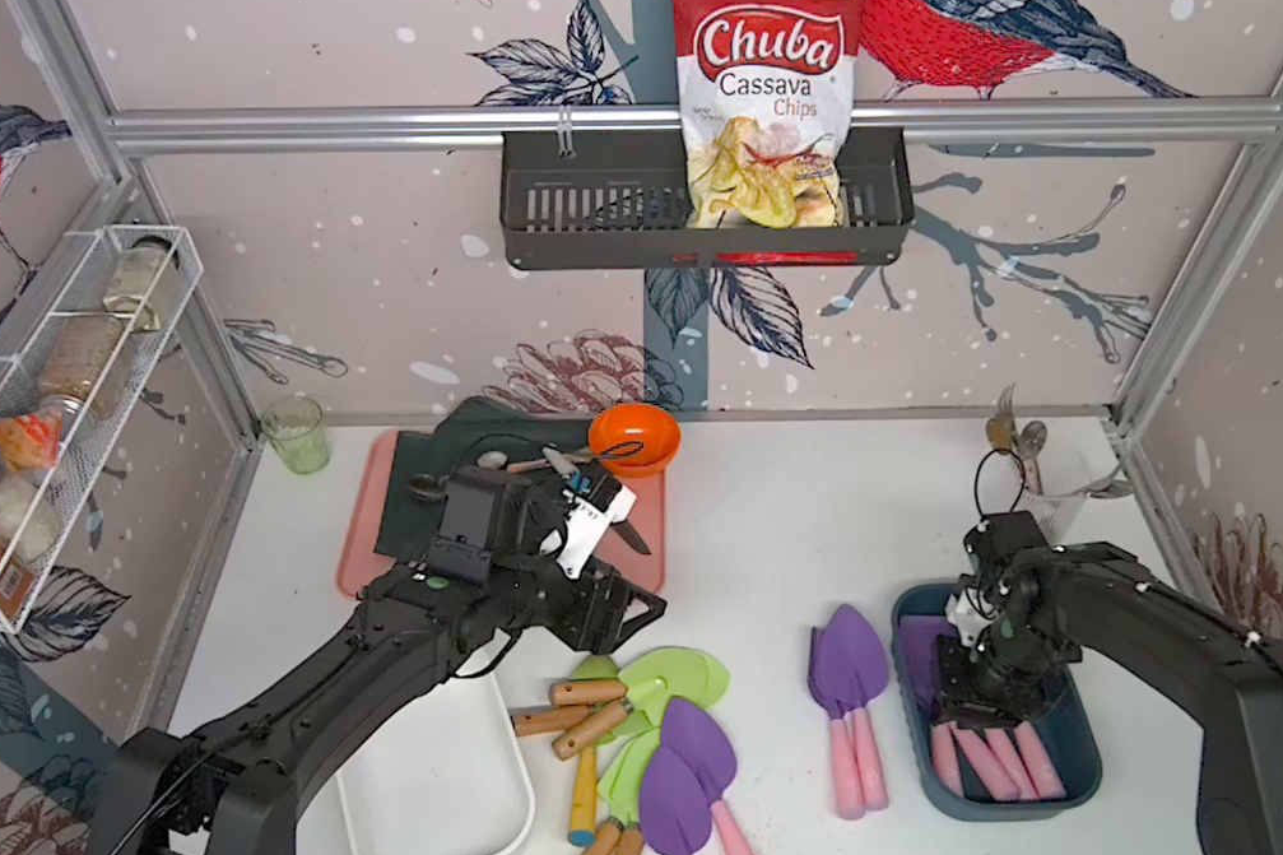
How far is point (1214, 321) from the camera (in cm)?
111.4
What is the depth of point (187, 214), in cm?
105.5
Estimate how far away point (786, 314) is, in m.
1.187
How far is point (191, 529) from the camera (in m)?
1.156
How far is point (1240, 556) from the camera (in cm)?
105.6
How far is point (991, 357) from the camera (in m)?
1.233
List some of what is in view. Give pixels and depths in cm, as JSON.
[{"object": "Chuba cassava chips bag", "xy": [763, 59], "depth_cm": 83.3}, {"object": "green shovel yellow handle", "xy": [580, 828], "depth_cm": 84.9}, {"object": "small green glass cup", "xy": [296, 423], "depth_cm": 118.0}]
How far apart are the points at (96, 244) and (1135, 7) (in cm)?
103.4
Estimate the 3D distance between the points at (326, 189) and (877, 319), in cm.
68.4
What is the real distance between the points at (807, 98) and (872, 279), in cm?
34.3
